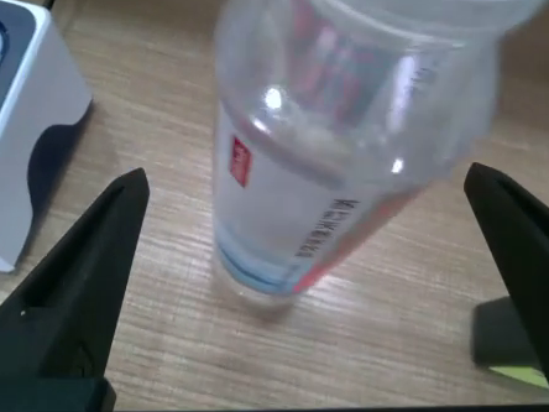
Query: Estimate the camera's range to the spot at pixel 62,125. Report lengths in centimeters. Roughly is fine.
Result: approx. 20 cm
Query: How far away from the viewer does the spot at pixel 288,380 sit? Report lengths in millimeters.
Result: approx. 203 mm
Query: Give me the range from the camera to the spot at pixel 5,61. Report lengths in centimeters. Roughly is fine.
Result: approx. 16 cm
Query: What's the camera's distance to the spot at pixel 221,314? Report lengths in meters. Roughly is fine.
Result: approx. 0.21 m
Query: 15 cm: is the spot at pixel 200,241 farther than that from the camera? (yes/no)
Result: yes
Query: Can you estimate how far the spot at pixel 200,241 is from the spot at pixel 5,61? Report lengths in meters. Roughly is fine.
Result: approx. 0.12 m
